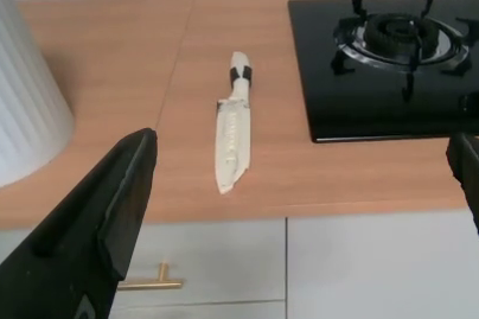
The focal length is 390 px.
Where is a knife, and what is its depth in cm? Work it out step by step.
Location: (232, 122)
Edge pixels: (217, 122), (249, 123)
Apparent span = sqrt((249 - 217)**2 + (123 - 122)**2) = 32 px
Actual span ~ 4.0 cm
Depth = focal length * actual span / apparent span = 390 * 4.0 / 32 = 48.8 cm
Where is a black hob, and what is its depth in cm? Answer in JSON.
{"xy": [419, 63], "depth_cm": 59.4}
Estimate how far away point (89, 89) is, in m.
0.546
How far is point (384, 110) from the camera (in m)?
0.511
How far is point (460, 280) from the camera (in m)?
0.632
